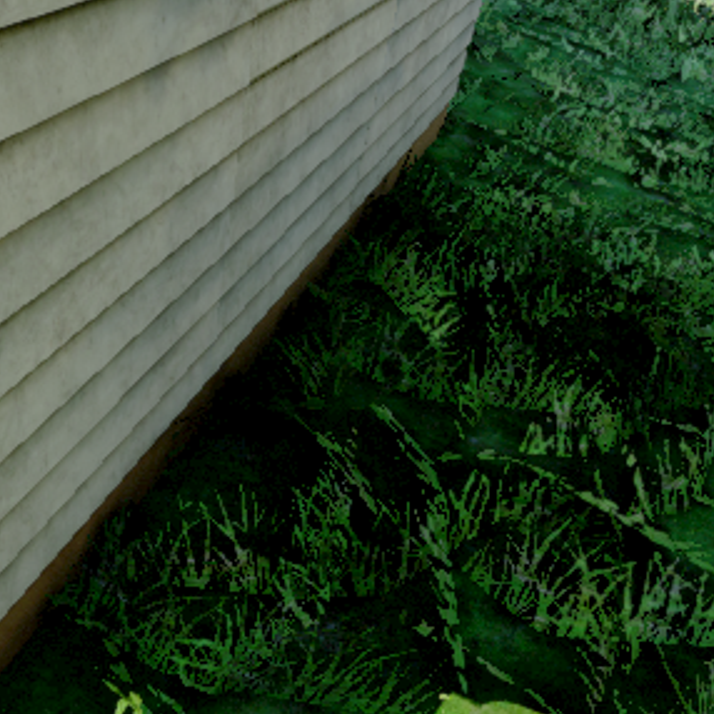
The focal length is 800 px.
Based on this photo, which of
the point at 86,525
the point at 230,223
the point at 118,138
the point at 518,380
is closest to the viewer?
the point at 118,138

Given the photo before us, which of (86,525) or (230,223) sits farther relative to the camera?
(230,223)

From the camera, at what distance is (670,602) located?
12.6ft

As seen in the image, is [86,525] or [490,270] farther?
[490,270]

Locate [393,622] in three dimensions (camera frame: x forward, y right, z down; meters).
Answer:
(3.65, 0.18, 1.25)

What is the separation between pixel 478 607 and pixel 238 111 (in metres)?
2.49

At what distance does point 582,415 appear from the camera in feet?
17.0

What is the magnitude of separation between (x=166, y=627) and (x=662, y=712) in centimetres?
231

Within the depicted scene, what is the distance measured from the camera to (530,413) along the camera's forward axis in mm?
5072

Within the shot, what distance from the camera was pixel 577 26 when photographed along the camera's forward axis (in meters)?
12.6

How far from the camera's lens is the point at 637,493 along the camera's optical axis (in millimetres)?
4488

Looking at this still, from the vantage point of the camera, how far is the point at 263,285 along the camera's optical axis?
437cm

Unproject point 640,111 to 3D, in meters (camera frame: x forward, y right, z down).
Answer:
(10.02, 3.57, -3.04)

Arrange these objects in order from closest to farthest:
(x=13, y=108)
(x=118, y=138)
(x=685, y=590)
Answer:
(x=13, y=108)
(x=118, y=138)
(x=685, y=590)

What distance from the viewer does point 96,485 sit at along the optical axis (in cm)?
327

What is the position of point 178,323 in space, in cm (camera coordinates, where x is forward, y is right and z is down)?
(345, -74, -13)

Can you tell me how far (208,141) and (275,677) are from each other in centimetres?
218

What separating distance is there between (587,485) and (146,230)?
119 inches

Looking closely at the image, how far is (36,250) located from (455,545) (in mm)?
2589

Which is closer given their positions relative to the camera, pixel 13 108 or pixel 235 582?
pixel 13 108

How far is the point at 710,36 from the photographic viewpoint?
14.1 meters

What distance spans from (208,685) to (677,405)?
379cm

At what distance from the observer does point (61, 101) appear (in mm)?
2141
